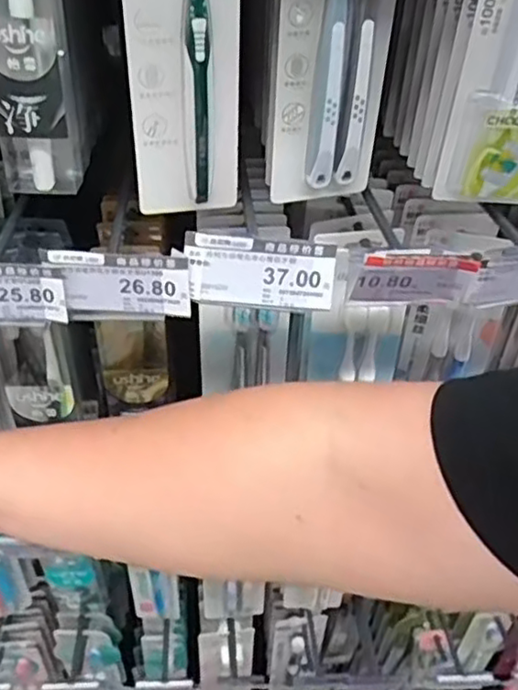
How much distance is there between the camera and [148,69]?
1.108 ft

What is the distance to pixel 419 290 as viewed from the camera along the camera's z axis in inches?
15.42

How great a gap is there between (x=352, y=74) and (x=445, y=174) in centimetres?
8.9

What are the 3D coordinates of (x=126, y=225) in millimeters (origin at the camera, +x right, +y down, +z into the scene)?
(-99, -89, 472)

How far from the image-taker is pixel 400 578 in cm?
31.2

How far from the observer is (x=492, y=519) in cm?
27.2

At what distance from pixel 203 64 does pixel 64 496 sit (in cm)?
25.0

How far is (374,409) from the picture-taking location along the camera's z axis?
1.043 feet

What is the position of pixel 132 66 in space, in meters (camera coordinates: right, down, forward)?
(-0.070, -0.153, 0.336)

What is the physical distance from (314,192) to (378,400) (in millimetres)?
159

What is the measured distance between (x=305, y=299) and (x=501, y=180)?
139 mm

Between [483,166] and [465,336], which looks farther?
[465,336]

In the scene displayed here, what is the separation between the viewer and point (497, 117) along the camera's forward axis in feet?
1.170

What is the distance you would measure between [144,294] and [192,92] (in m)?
0.119

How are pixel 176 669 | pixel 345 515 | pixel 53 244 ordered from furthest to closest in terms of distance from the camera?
pixel 176 669, pixel 53 244, pixel 345 515

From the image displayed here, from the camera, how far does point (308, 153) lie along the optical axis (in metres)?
0.396

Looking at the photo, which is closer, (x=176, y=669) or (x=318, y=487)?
(x=318, y=487)

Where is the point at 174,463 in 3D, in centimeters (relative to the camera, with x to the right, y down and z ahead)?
(-4.4, 6.0, 34.2)

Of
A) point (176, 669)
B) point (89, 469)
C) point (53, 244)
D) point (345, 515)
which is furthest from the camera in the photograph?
point (176, 669)

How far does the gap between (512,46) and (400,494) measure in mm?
241

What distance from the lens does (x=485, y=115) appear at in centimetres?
35.7

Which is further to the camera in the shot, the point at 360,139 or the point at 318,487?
the point at 360,139

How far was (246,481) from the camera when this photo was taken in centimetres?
32.9
